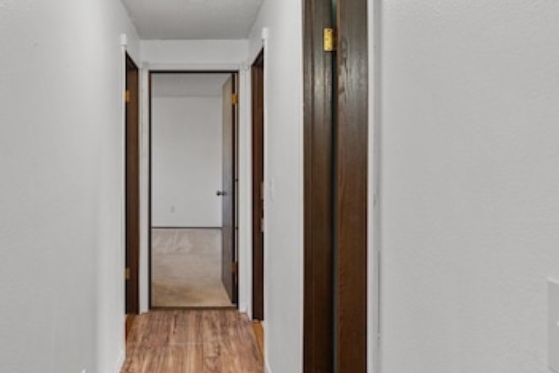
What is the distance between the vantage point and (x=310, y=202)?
2168 mm

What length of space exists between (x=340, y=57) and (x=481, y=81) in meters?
1.27

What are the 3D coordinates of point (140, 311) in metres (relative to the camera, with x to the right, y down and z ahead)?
(-1.15, 1.03, 4.25)

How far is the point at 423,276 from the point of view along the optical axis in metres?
1.10

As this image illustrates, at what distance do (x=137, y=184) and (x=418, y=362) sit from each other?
3.20 meters

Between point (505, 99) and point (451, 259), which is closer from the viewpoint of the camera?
point (505, 99)

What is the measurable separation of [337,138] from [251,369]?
1.83 metres

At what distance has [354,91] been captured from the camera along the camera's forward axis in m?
2.12

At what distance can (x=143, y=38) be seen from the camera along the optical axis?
4.11m

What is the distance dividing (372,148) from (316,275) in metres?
0.98

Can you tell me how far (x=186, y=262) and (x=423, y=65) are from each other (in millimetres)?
5554

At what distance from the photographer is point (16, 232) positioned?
1.33m

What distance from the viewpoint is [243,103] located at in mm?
4305

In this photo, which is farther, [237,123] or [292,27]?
[237,123]

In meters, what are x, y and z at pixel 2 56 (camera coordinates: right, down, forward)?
(-0.70, -0.33, 1.21)

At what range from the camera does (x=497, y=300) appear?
85cm

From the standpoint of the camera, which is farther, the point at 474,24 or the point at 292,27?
the point at 292,27

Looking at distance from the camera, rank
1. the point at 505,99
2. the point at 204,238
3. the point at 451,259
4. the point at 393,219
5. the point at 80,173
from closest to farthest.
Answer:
the point at 505,99 → the point at 451,259 → the point at 393,219 → the point at 80,173 → the point at 204,238

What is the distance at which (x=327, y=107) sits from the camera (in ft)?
7.02

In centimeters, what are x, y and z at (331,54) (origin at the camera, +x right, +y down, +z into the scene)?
(20, -53, 214)

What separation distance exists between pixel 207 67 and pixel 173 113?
4664 millimetres

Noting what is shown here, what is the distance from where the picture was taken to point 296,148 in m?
2.33

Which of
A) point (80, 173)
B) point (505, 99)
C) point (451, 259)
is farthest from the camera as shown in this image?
point (80, 173)
